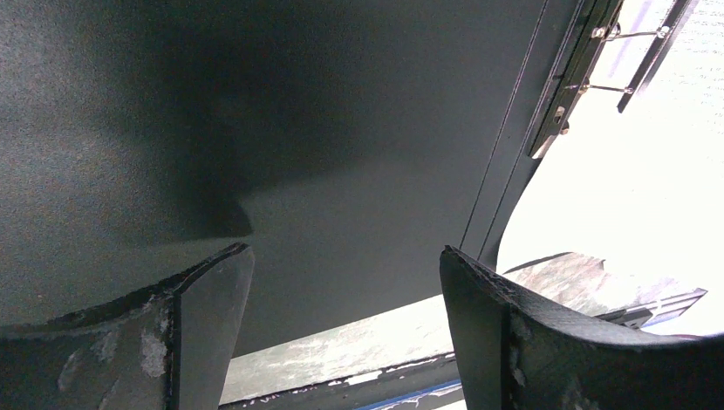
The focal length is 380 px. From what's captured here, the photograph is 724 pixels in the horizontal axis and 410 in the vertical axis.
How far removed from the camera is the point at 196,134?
0.12 meters

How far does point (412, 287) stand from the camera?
9.47 inches

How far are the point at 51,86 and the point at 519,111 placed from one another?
0.581 ft

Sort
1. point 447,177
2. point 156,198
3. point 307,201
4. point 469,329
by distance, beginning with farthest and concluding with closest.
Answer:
point 447,177 > point 307,201 > point 156,198 > point 469,329

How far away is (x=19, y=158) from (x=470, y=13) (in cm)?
15.3

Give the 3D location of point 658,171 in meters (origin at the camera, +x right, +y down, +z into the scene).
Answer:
(0.216, -0.024, 0.273)

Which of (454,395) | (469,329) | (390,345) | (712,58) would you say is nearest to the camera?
(469,329)

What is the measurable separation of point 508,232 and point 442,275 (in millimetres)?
117

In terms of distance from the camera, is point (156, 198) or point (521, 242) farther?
point (521, 242)

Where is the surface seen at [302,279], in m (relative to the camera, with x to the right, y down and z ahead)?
(-0.031, 0.038, 0.193)

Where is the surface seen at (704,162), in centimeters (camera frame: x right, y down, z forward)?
(26.9, -3.3, 29.4)

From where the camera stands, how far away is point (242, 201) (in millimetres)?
149

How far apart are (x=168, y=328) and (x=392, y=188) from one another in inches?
4.52

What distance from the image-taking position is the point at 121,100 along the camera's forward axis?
110 millimetres

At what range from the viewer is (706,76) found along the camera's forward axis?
220 mm

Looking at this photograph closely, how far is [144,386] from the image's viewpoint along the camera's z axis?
7.6cm

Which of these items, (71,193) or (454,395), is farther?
(454,395)

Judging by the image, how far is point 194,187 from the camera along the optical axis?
137 mm

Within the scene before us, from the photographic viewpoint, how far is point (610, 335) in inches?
2.55

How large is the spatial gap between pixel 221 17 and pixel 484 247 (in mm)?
199

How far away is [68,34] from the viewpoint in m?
0.10

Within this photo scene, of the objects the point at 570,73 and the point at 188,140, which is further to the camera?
the point at 570,73

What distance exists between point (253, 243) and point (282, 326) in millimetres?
70
